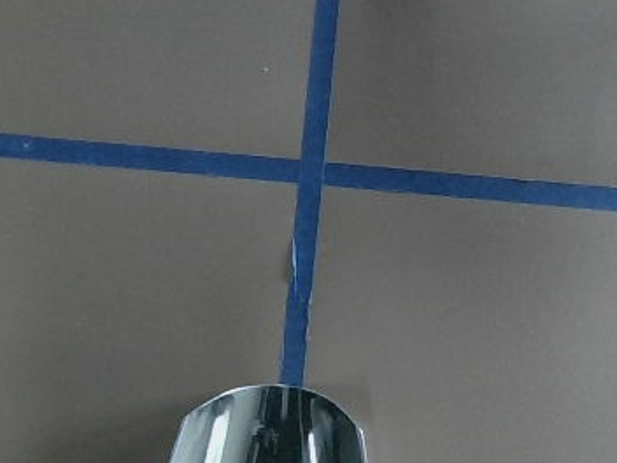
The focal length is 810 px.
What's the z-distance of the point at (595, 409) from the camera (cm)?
The point at (595, 409) sits about 32.4 centimeters away.
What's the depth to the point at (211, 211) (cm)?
34.8 centimeters or so.
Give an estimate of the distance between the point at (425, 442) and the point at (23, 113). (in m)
I'd say 0.217 meters.
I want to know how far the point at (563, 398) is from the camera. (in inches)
Somewhere near 12.8 inches.
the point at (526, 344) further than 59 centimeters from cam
no
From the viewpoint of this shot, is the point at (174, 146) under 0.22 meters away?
no
